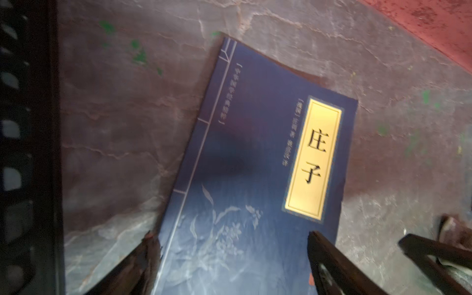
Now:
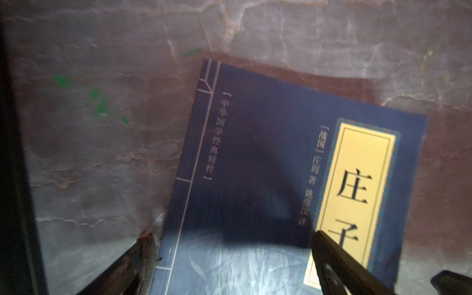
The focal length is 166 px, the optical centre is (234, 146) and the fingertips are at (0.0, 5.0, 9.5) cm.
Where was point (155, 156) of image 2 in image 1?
[181, 105]
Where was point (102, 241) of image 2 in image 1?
[125, 173]
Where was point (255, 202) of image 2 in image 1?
[254, 145]
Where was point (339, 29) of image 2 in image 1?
[307, 45]
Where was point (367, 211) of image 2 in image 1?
[326, 157]
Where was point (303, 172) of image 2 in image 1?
[286, 128]
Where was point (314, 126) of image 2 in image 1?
[294, 98]
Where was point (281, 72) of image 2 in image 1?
[274, 61]
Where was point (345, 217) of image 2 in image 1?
[312, 160]
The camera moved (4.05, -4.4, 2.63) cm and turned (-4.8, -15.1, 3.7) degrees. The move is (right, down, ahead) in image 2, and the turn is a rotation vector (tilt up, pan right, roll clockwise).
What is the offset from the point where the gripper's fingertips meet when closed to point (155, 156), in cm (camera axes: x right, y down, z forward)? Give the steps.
In image 1: (181, 105)
Lens distortion: small
Corrected for the turn = (181, 105) rotated by (4.8, 15.1, -3.7) degrees = (223, 94)
Disparity in x = 223 - 155 = 68 px
Pixels from centre = 223 - 234 = -11 px
Depth = (focal length * move right - pixels from centre * move ahead) / disparity = (166 * 4.05 - (-11) * 2.63) / 68 = (672.3 - (-28.93)) / 68 = 701.23 / 68 = 10.3 cm
Right of the camera = (x - centre x) * depth / focal length = (155 - 234) * 10.3 / 166 = -4.9 cm
Down from the camera = (y - centre y) * depth / focal length = (156 - 146) * 10.3 / 166 = 0.6 cm
Offset = (right, down, depth) - fingertips = (-4.9, 0.6, 10.3) - (0.0, 5.0, 9.5) = (-4.9, -4.4, 0.8) cm
Between the fingers? no
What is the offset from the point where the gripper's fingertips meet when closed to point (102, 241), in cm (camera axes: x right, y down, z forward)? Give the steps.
In image 1: (125, 173)
Lens distortion: small
Corrected for the turn = (125, 173) rotated by (4.8, 15.1, -3.7) degrees = (181, 161)
Disparity in y = 161 - 241 = -80 px
Pixels from centre = 161 - 146 = 15 px
Depth = (focal length * move down - pixels from centre * move ahead) / disparity = (166 * (-4.4) - 15 * 2.63) / (-80) = (-730.4 - 39.45) / (-80) = -769.85 / (-80) = 9.6 cm
Right of the camera ≈ -7.7 cm
Down from the camera ≈ 5.2 cm
Offset = (right, down, depth) - fingertips = (-7.7, 5.2, 9.6) - (0.0, 5.0, 9.5) = (-7.7, 0.2, 0.1) cm
Between the fingers? no
